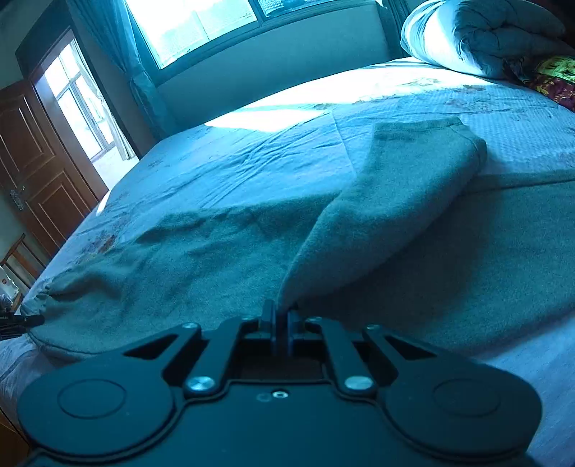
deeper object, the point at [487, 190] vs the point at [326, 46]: The point at [326, 46]
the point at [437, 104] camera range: 391mm
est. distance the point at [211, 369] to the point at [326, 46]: 1785mm
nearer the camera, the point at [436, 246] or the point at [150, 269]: The point at [436, 246]
